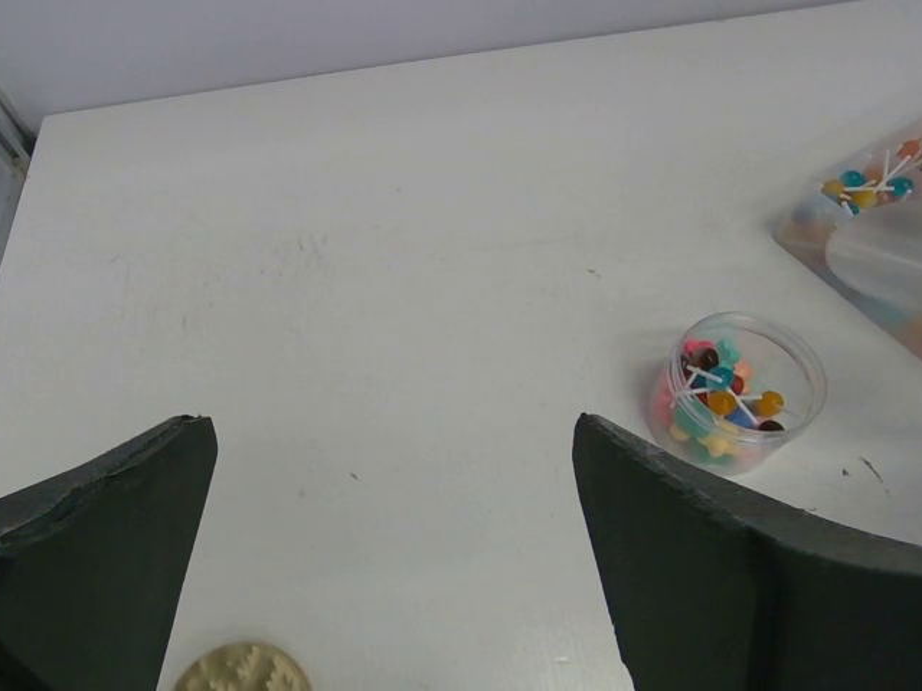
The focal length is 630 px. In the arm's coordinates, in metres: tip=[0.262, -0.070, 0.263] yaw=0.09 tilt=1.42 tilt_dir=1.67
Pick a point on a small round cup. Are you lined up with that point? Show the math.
Small round cup: pixel (736, 399)
Going straight down, the gripper lands at: (424, 606)
Offset right in the image ≈ 0.188 m
Offset up in the image ≈ 0.106 m
Image right, in the arm's axes = (cos(yaw), sin(yaw)) = (cos(0.09), sin(0.09)) = (0.996, 0.090)
Image up, in the arm's axes = (-sin(yaw), cos(yaw)) = (-0.090, 0.996)
Move = offset right * image right + offset up * image up = 0.188 * (0.996, 0.090) + 0.106 * (-0.090, 0.996) = (0.178, 0.122) m
New position = tip + move = (0.262, -0.070) + (0.178, 0.122) = (0.440, 0.052) m
Distance to move = sqrt(0.178^2 + 0.122^2) = 0.216 m
Lined up (within 0.02 m)? 0.216 >= 0.02, so no
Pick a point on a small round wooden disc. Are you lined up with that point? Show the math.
Small round wooden disc: pixel (262, 661)
Going straight down, the gripper lands at: (424, 606)
Offset right in the image ≈ -0.091 m
Offset up in the image ≈ -0.029 m
Image right, in the arm's axes = (cos(yaw), sin(yaw)) = (cos(0.09), sin(0.09)) = (0.996, 0.090)
Image up, in the arm's axes = (-sin(yaw), cos(yaw)) = (-0.090, 0.996)
Move = offset right * image right + offset up * image up = -0.091 * (0.996, 0.090) + (-0.029) * (-0.090, 0.996) = (-0.088, -0.037) m
New position = tip + move = (0.262, -0.070) + (-0.088, -0.037) = (0.174, -0.107) m
Distance to move = sqrt((-0.088)^2 + (-0.037)^2) = 0.095 m
Lined up (within 0.02 m)? 0.095 >= 0.02, so no
